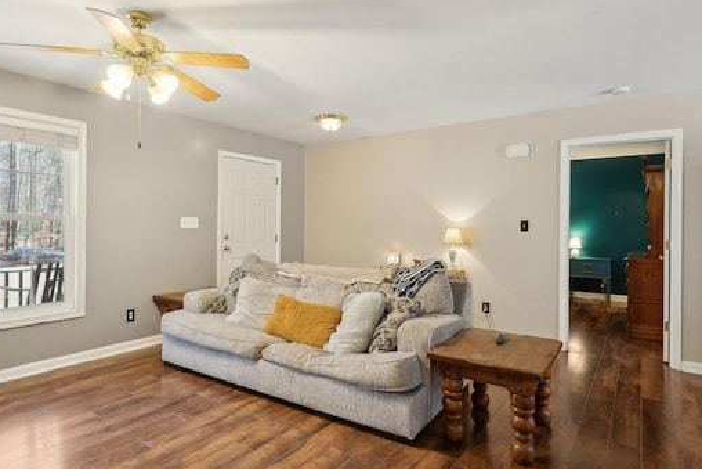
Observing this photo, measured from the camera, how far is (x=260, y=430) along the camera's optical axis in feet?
8.12

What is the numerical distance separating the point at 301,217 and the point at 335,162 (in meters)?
0.95

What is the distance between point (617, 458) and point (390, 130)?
3923 millimetres

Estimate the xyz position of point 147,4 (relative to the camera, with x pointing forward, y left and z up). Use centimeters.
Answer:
(219, 112, 126)

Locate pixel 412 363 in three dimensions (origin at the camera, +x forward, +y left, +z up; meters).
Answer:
(2.34, -0.34, -0.72)

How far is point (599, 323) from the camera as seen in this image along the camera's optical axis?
5338 mm

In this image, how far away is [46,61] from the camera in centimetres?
296

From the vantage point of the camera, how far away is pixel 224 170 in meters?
4.83

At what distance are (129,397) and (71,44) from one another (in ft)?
8.07

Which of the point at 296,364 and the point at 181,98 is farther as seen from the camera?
the point at 181,98

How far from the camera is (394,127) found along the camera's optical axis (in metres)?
5.00

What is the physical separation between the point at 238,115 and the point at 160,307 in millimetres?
2186

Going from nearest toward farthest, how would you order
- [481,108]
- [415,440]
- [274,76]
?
[415,440] < [274,76] < [481,108]

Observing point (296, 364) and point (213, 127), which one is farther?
point (213, 127)

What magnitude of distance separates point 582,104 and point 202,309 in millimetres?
4039

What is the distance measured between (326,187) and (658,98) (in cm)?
380

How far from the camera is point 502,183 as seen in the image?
14.9 ft

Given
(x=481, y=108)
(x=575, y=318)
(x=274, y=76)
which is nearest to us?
(x=274, y=76)

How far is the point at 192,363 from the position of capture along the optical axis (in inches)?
132

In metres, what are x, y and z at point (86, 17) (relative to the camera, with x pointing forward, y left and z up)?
(2.32, 1.54, 1.26)

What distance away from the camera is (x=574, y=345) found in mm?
4342

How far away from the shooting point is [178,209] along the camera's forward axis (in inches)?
172

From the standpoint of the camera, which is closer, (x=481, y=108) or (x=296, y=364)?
(x=296, y=364)
